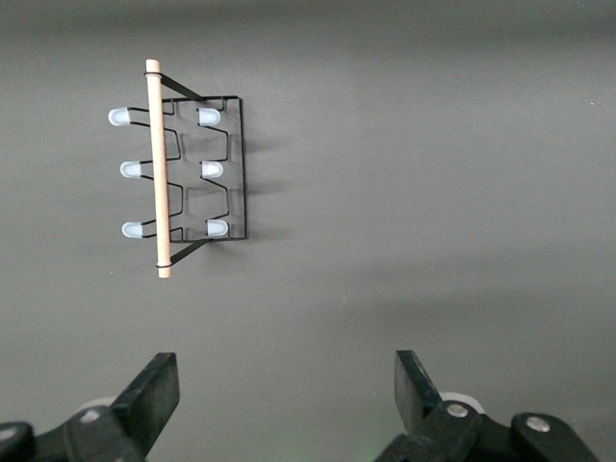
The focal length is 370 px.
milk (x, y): not visible
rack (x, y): column 192, row 173
